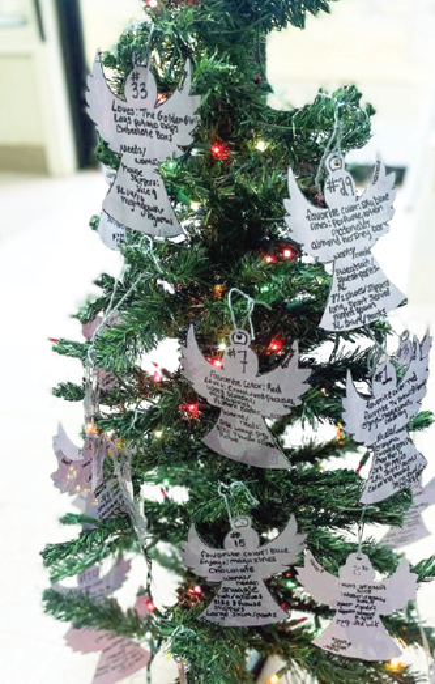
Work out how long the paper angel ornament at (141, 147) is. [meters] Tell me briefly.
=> 0.130 m end to end.
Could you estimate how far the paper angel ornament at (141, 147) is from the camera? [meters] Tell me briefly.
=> Roughly 0.766 m.
